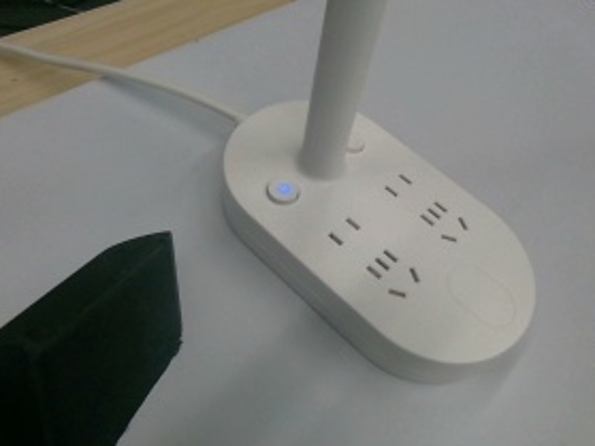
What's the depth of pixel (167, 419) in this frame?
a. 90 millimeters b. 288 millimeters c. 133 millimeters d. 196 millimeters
d. 196 millimeters

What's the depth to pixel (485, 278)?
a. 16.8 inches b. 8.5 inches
b. 8.5 inches

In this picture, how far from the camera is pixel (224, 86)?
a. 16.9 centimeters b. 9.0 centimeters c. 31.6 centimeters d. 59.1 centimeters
c. 31.6 centimeters

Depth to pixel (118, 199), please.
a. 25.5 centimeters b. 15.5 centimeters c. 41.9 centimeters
a. 25.5 centimeters

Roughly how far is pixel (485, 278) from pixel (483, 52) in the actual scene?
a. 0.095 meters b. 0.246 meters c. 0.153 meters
b. 0.246 meters

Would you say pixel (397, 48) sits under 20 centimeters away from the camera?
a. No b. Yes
a. No

